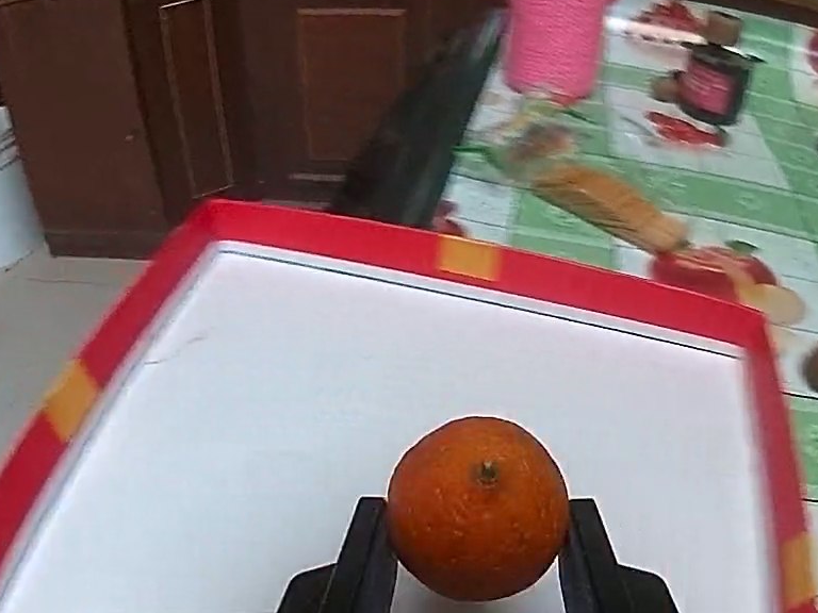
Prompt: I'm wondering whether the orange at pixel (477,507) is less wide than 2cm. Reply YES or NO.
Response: NO

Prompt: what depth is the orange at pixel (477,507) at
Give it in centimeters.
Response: roughly 10.3cm

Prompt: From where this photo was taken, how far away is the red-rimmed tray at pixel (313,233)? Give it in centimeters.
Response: roughly 28.8cm

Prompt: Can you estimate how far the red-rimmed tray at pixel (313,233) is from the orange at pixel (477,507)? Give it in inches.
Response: roughly 8.4in

